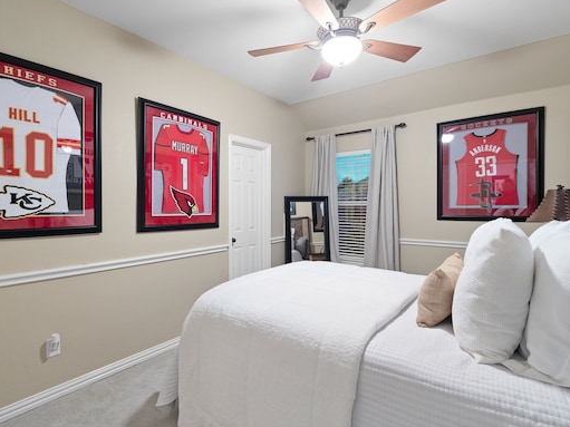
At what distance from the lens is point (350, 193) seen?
4.23 metres

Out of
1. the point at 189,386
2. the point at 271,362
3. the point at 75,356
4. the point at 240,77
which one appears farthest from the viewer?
the point at 240,77

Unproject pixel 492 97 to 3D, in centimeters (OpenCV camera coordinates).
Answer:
(215, -121, 327)

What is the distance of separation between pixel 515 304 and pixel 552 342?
139 mm

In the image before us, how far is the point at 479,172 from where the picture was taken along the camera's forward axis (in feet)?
11.1

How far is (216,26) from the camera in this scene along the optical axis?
226 centimetres

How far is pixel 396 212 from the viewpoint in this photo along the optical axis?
376cm

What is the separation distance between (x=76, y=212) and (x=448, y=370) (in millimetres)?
2285

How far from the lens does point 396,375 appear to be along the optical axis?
1117mm

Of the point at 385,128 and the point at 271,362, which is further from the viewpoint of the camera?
the point at 385,128

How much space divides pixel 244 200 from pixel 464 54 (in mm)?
2571

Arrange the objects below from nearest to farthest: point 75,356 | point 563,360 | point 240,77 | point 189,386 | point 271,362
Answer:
point 563,360 < point 271,362 < point 189,386 < point 75,356 < point 240,77

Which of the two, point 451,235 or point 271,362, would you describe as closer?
point 271,362

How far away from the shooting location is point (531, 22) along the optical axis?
2360 mm

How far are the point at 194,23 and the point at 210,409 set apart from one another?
2568mm

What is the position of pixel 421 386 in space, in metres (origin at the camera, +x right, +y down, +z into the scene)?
(0.46, 0.60, 1.07)

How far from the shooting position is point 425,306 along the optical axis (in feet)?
4.72

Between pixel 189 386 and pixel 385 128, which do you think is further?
pixel 385 128

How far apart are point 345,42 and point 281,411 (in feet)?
6.61

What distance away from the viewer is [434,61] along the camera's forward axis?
9.71ft

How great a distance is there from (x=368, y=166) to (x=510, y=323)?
10.3 ft

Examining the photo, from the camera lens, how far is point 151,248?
8.16 feet

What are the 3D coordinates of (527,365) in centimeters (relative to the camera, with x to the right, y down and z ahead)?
(82, 52, 109)
